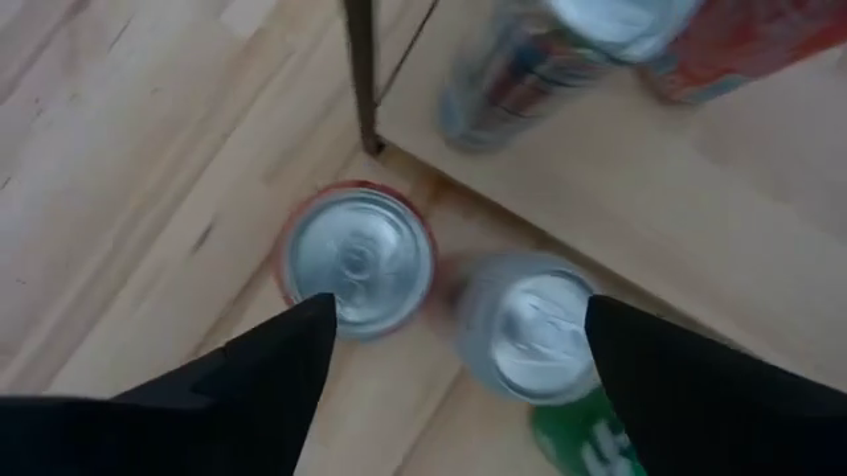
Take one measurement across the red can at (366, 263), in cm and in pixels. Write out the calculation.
Real size ≈ 5.8 cm
Edge pixels: (290, 217), (423, 297)
Size in the image = √((423 − 290)² + (297 − 217)²) = 155 px
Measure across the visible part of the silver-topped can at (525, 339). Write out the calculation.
Real size ≈ 6.1 cm
Edge pixels: (518, 253), (531, 403)
Size in the image = √((531 − 518)² + (403 − 253)²) = 151 px
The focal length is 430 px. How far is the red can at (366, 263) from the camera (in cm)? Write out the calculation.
Depth = focal length × real size ÷ size in the image = 430 × 5.8 ÷ 155 = 16.1 cm
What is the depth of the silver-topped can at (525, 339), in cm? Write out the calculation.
Depth = focal length × real size ÷ size in the image = 430 × 6.1 ÷ 151 = 17.4 cm
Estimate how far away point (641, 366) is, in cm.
8.5
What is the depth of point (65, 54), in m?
0.255
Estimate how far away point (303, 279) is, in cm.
15.7
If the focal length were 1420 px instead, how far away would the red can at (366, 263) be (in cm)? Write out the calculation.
Depth = focal length × real size ÷ size in the image = 1420 × 5.8 ÷ 155 = 53.1 cm
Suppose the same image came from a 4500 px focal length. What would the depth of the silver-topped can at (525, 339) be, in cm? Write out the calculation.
Depth = focal length × real size ÷ size in the image = 4500 × 6.1 ÷ 151 = 181.8 cm
